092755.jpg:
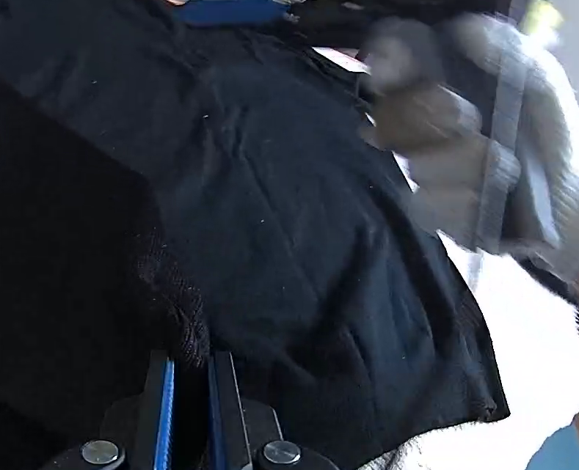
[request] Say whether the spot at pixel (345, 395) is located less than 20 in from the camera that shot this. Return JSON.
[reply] {"value": true}
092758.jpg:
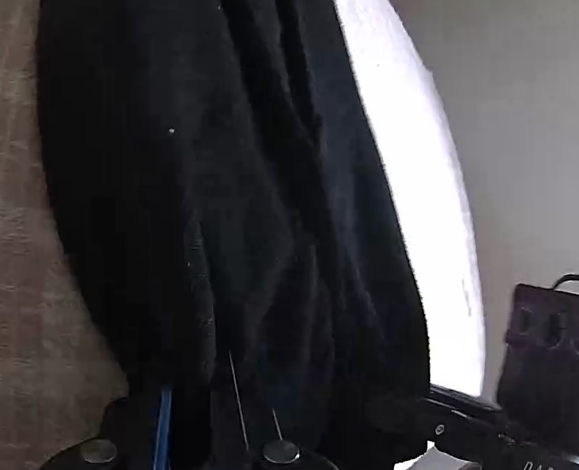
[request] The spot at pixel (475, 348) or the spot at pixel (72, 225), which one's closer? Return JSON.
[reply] {"value": "spot at pixel (72, 225)"}
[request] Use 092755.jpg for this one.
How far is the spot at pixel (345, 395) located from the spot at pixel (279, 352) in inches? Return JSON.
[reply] {"value_in": 1.7}
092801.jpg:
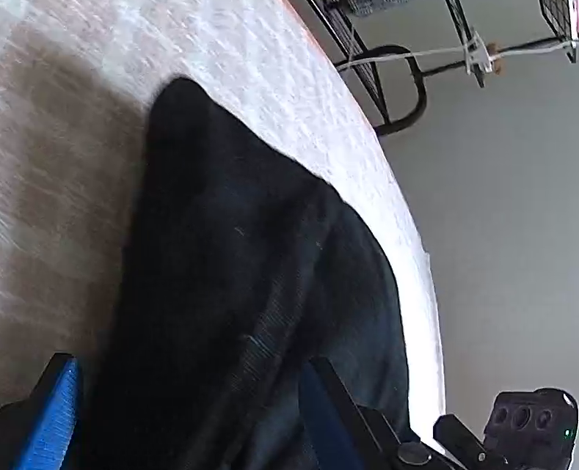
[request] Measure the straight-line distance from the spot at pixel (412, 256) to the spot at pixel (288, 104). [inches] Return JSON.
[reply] {"value_in": 16.0}
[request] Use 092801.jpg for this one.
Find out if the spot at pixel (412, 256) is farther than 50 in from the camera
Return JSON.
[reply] {"value": false}
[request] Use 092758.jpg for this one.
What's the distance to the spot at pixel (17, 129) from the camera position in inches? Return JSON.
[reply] {"value_in": 4.1}
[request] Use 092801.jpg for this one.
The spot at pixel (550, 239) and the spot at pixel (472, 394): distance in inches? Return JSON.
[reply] {"value_in": 20.2}
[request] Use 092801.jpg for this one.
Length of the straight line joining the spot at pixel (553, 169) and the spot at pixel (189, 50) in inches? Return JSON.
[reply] {"value_in": 56.1}
